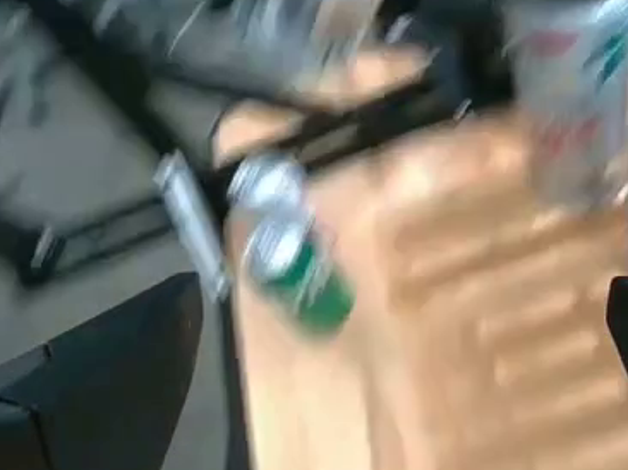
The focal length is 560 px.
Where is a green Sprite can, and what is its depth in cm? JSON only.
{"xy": [285, 259], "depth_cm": 45.8}
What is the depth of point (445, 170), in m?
0.62
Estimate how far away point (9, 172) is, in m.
2.38
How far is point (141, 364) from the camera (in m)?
0.08
